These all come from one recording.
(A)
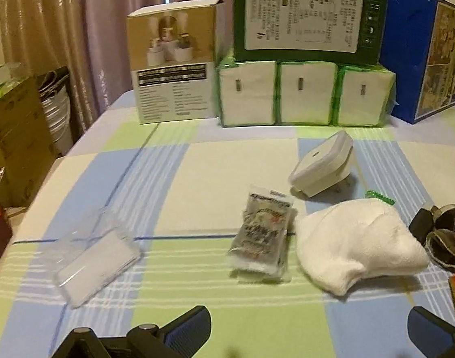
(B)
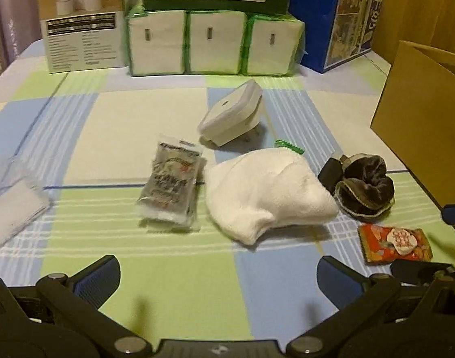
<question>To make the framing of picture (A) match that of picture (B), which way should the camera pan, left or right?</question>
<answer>right</answer>
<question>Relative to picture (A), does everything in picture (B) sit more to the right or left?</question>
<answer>left</answer>
